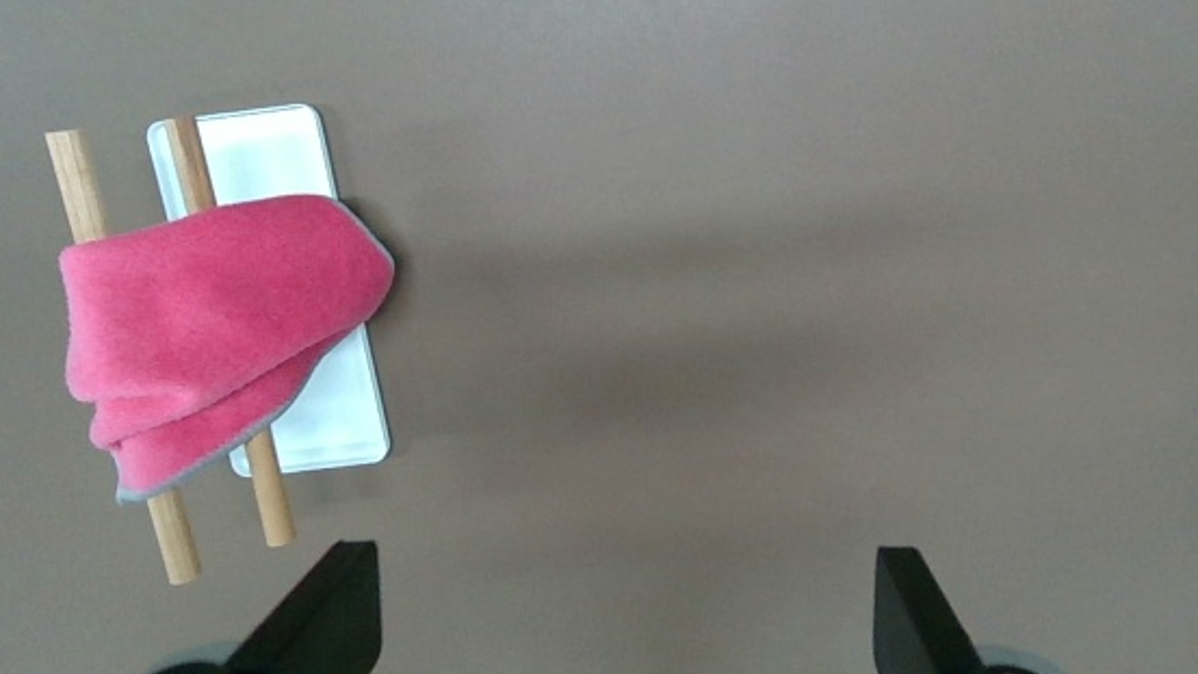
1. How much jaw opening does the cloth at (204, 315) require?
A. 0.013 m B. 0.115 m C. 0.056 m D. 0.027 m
B. 0.115 m
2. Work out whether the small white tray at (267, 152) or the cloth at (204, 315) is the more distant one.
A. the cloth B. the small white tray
B. the small white tray
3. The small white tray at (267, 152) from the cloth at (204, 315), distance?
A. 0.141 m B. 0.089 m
A. 0.141 m
